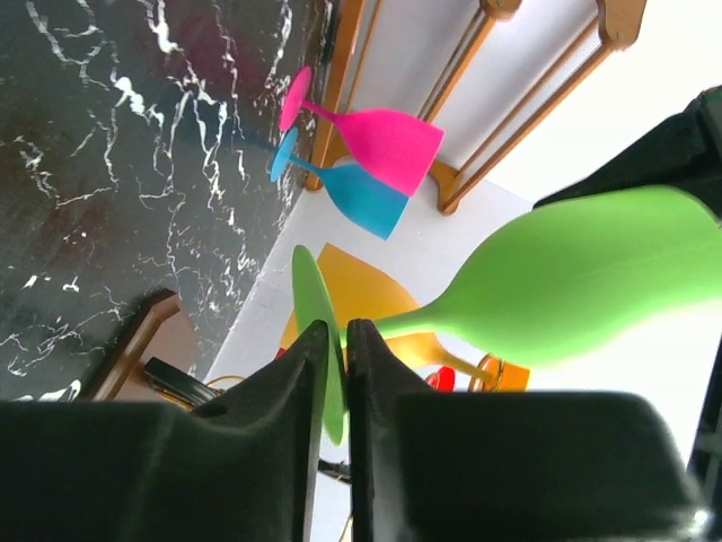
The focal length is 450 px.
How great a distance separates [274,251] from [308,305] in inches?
27.47

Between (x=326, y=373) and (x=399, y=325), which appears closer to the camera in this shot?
(x=326, y=373)

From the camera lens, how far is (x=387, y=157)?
473mm

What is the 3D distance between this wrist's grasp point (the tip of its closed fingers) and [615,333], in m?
0.102

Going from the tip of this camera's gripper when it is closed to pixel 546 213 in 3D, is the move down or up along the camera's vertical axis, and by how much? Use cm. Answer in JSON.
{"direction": "up", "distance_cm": 4.2}

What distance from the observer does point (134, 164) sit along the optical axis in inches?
9.38

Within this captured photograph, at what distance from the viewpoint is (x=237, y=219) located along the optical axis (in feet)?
1.615

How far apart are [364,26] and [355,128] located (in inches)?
11.15

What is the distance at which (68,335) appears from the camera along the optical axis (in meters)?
0.251

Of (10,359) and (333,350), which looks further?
(10,359)

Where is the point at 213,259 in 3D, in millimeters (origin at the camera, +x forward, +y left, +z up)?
(473, 158, 17)

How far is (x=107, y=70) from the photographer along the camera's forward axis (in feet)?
0.608

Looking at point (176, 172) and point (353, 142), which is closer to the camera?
point (176, 172)

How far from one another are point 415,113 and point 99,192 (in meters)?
0.693

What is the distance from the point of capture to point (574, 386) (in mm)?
841

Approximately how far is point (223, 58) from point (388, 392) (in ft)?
0.896

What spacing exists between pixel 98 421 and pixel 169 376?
263 mm

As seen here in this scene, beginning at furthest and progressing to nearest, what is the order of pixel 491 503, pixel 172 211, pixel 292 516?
pixel 172 211
pixel 292 516
pixel 491 503

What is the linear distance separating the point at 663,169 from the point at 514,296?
0.343 feet

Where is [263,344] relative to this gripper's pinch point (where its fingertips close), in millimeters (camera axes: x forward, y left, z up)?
(665, 173, -111)

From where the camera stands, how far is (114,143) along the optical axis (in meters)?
0.212

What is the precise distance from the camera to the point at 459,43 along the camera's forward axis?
2.090 ft

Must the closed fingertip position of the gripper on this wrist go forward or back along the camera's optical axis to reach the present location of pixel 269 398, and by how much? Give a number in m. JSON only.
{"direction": "back", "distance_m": 0.071}

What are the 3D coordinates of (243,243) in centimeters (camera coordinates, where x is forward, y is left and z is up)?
(57.6, 15.4, 4.1)

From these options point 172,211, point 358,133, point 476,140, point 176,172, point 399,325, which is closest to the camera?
point 399,325

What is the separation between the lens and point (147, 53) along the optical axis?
0.205 metres

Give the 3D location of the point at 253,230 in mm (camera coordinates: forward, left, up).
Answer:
(597, 146, 59)
